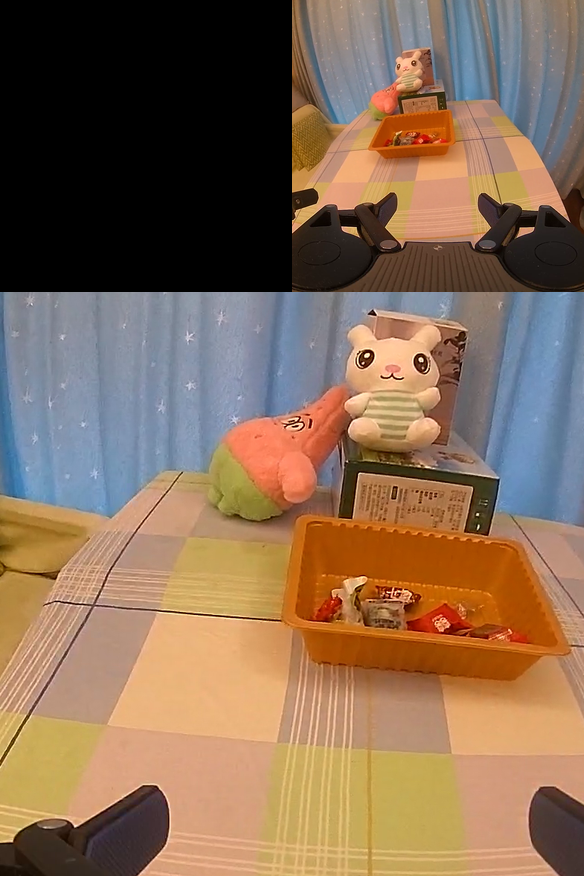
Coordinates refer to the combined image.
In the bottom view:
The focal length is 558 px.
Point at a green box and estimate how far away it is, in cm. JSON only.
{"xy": [417, 501], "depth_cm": 70.1}
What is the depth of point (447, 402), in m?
0.753
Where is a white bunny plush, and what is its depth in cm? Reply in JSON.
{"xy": [391, 386], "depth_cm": 65.4}
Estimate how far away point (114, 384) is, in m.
1.081
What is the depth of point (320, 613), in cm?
55.2
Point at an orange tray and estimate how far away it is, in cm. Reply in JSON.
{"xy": [536, 645], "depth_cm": 50.5}
